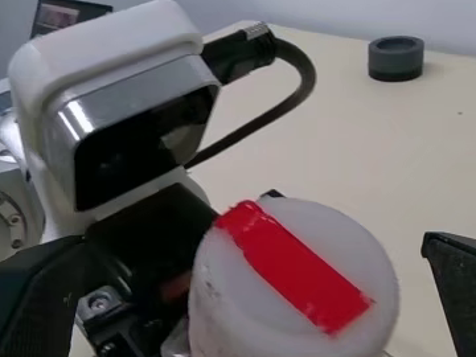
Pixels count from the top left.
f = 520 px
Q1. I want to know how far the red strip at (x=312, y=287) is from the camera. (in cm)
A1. 10.7cm

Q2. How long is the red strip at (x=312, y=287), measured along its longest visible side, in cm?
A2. 3.6cm

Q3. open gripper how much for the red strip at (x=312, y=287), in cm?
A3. 1.1cm

